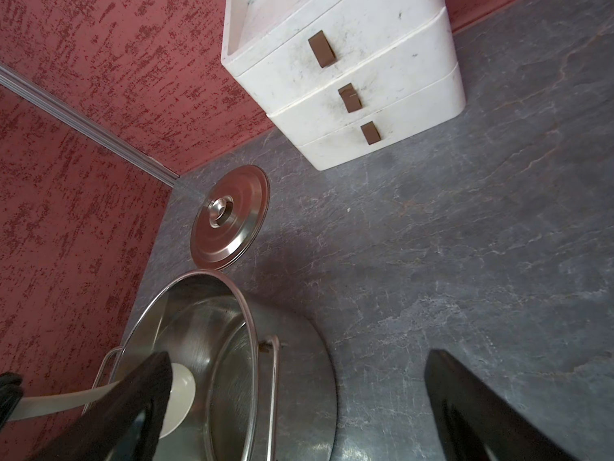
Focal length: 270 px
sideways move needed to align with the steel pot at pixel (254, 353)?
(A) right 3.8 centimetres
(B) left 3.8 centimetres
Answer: (B)
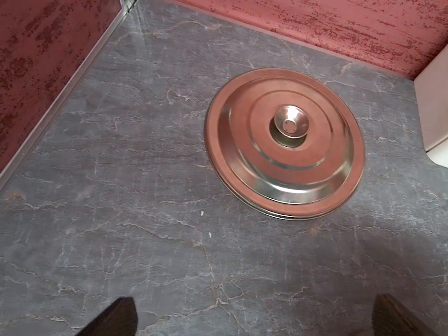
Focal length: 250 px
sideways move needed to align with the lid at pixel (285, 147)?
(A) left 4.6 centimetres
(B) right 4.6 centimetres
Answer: (B)
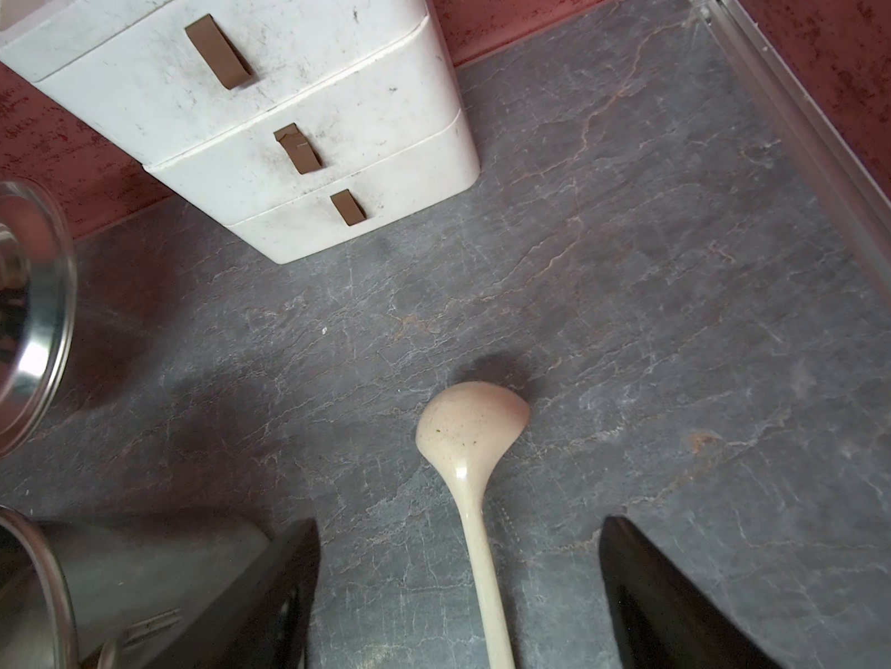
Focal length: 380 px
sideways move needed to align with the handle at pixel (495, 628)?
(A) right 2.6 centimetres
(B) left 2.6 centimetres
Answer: (A)
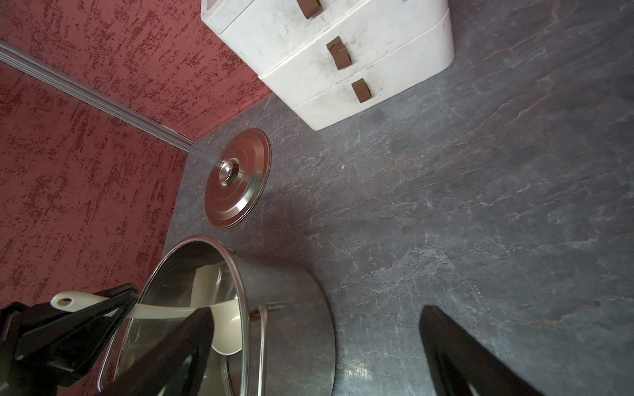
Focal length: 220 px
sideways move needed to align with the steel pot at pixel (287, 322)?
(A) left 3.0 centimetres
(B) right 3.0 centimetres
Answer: (A)
